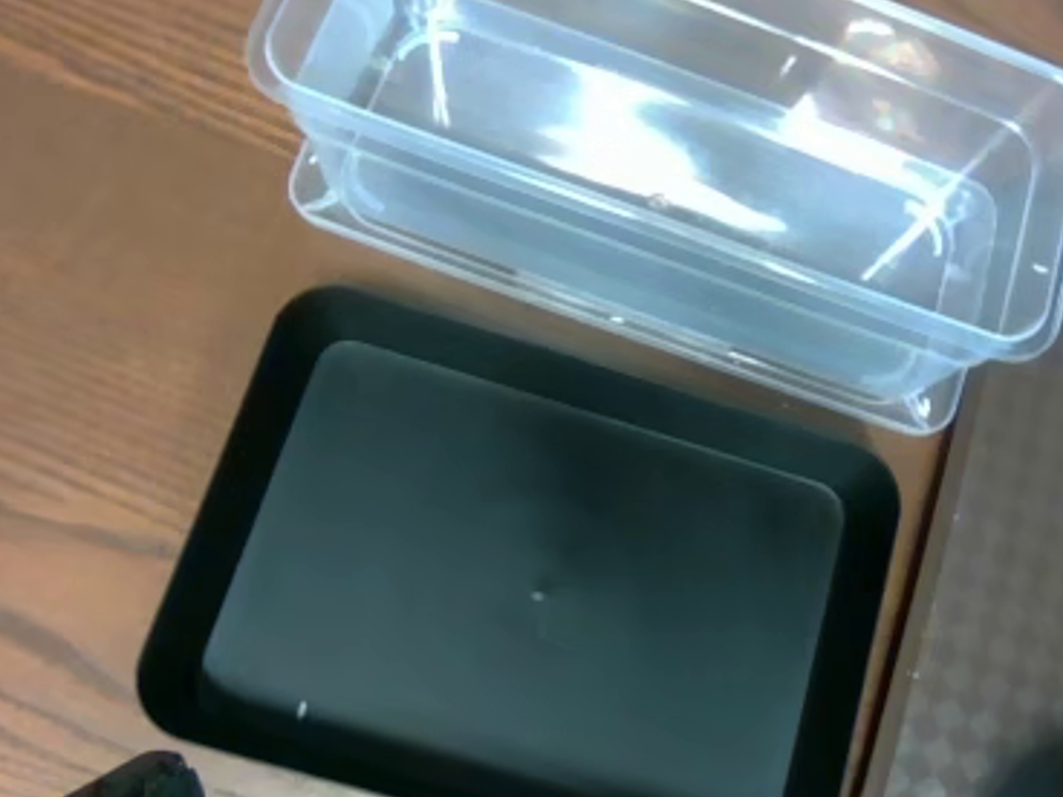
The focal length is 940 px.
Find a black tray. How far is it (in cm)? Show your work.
Location: (524, 599)
Opposite edges: (205, 497), (861, 681)
Size in the image = sqrt((861 - 205)^2 + (681 - 497)^2) = 681 px
Physical size: about 28.2 cm
Depth = focal length * physical size / size in the image = 940 * 28.2 / 681 = 38.9 cm
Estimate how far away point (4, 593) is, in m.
0.375
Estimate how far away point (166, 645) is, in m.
0.366
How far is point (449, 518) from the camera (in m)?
0.403
